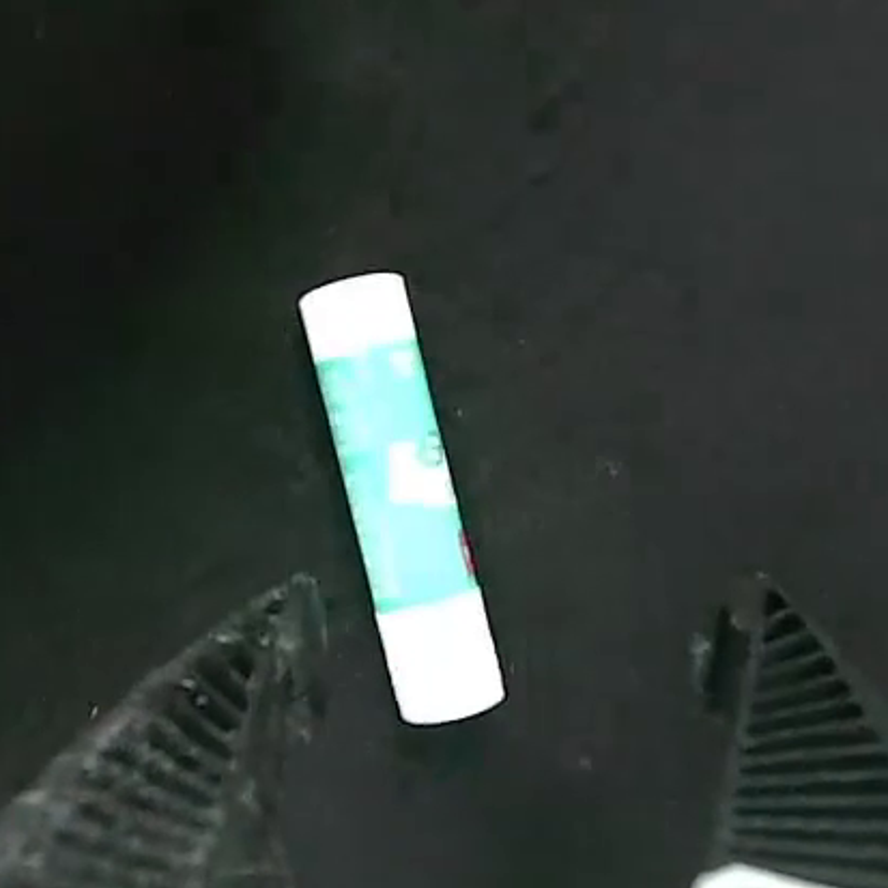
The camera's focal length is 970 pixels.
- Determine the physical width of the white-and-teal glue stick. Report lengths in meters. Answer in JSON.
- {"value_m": 0.021}
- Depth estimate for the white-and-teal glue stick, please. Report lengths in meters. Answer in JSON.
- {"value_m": 0.185}
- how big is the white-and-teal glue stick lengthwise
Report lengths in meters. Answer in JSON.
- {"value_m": 0.087}
